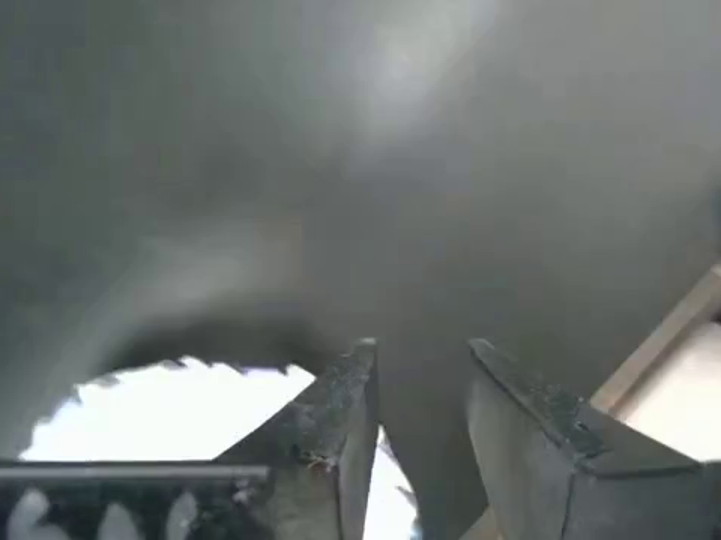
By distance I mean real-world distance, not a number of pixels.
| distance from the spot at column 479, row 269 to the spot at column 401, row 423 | 4 inches |
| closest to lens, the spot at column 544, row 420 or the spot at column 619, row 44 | The spot at column 544, row 420 |
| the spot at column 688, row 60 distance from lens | 10 inches |
